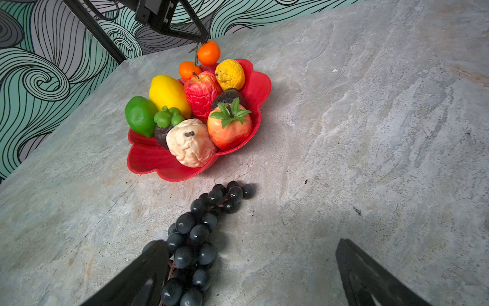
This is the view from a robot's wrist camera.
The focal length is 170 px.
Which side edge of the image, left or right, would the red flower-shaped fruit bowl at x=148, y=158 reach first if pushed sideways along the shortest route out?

left

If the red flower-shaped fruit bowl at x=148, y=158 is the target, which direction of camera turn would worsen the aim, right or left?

right

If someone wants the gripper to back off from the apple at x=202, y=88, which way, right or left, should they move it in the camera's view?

right

